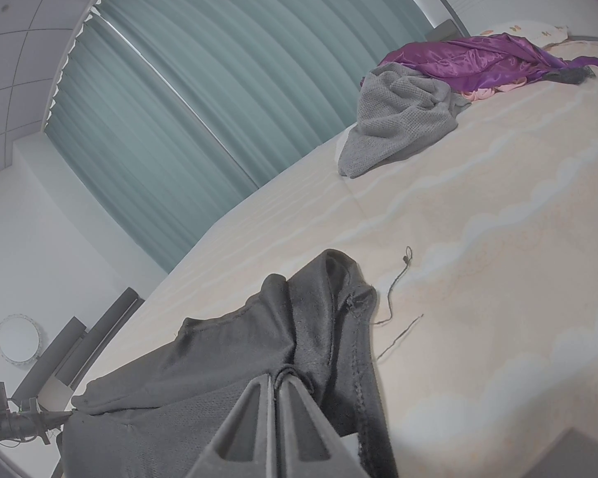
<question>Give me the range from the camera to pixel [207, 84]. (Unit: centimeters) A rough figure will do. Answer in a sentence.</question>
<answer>From the lens, pixel [207, 84] is about 131 centimeters away.</answer>
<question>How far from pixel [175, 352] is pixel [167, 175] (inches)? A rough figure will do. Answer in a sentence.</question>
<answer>The distance of pixel [167, 175] from pixel [175, 352] is about 80 inches.</answer>
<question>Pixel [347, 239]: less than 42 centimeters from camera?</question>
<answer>yep</answer>
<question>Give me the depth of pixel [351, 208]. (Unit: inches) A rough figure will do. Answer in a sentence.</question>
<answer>Pixel [351, 208] has a depth from the camera of 9 inches.</answer>
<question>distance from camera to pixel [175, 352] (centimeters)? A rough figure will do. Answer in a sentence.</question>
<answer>The range from the camera to pixel [175, 352] is 15 centimeters.</answer>
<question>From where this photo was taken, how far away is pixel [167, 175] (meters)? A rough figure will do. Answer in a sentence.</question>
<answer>From the lens, pixel [167, 175] is about 1.72 meters away.</answer>
